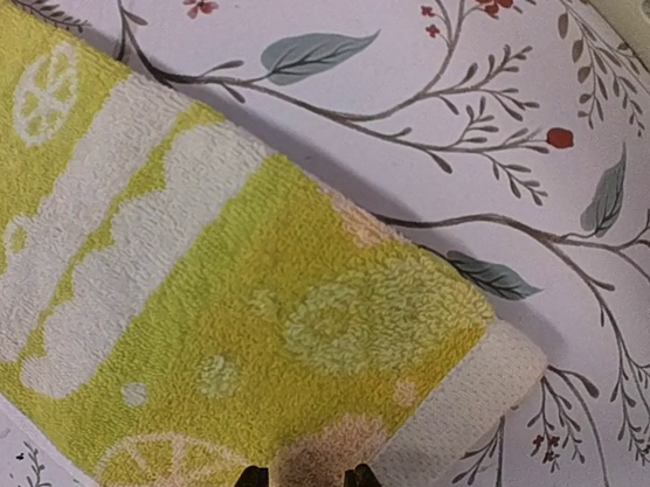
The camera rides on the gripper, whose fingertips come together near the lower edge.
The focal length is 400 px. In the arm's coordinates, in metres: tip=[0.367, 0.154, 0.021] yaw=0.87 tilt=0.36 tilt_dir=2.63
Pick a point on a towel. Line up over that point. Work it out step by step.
Towel: pixel (184, 306)
Where the gripper would land: (308, 466)
Offset right in the picture ≈ -0.031 m
Offset up in the picture ≈ 0.044 m
Picture right, in the arm's axes = (cos(yaw), sin(yaw)) = (cos(0.87), sin(0.87)) = (0.645, 0.764)
Picture up, in the arm's axes = (-sin(yaw), cos(yaw)) = (-0.764, 0.645)
Move = offset right × picture right + offset up × picture up = -0.031 × (0.645, 0.764) + 0.044 × (-0.764, 0.645) = (-0.054, 0.005) m
Goal = tip + move = (0.367, 0.154) + (-0.054, 0.005) = (0.313, 0.159) m
Distance to move = √((-0.054)² + 0.005²) = 0.054 m
Lined up before the move (within 0.02 m)? 0.054 ≥ 0.02, so no
